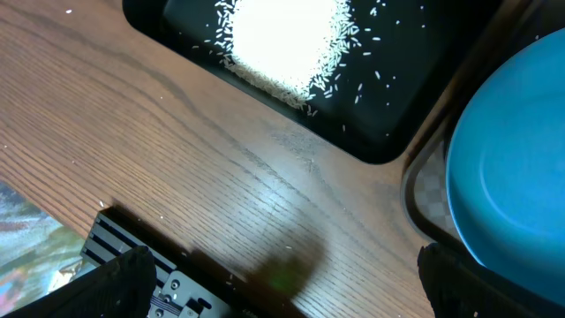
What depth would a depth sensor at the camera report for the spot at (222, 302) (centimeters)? 27.7
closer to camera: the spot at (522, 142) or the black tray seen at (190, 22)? spot at (522, 142)
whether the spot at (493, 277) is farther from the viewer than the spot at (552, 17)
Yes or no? no
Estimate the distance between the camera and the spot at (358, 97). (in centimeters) 25.3
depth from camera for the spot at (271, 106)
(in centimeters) 26.3
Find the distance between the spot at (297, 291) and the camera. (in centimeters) 29.0
